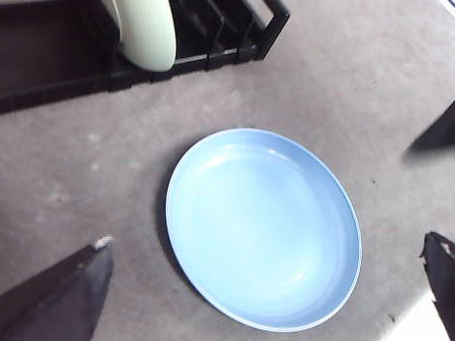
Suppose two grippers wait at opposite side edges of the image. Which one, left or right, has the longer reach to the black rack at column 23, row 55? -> right
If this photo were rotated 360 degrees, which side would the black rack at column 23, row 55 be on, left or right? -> left
